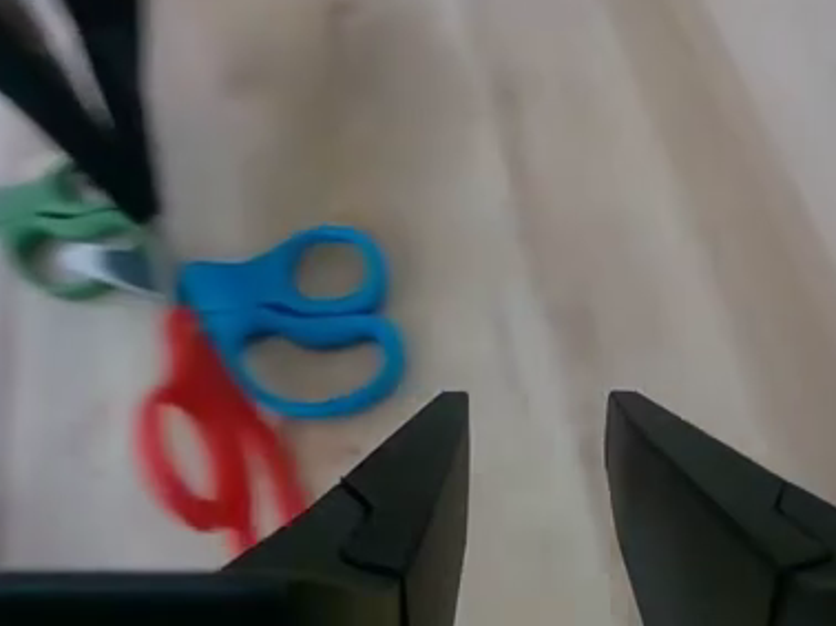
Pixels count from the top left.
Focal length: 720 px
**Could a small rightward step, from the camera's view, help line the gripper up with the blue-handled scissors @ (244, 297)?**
no

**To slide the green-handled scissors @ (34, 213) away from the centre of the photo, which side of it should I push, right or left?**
right

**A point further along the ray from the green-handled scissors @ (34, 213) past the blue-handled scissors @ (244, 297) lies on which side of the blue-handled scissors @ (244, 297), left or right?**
right

